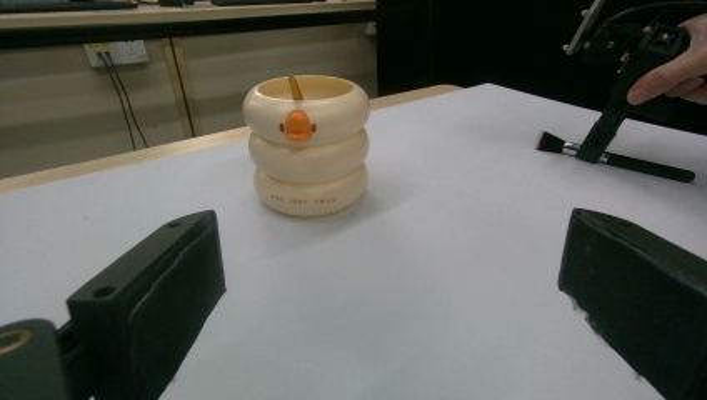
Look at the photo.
### Find the true width of the cream ringed holder. (Unit: cm) Answer in JSON.
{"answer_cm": 10}

